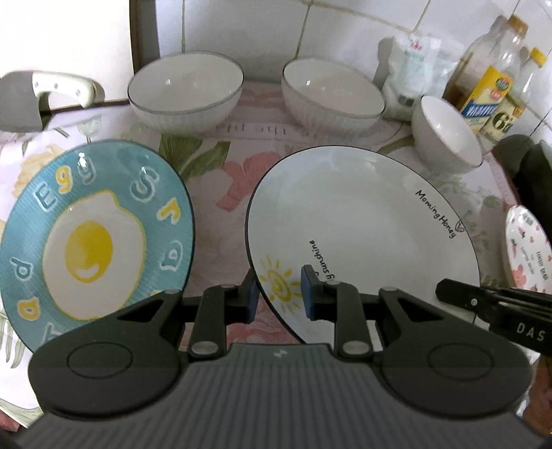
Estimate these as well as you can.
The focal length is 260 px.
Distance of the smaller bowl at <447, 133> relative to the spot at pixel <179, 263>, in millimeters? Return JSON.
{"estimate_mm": 370}
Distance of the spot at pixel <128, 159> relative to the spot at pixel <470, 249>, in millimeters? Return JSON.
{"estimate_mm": 308}
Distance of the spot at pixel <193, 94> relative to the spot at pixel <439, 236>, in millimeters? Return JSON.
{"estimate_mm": 284}
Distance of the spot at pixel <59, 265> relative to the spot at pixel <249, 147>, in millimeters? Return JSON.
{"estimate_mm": 216}
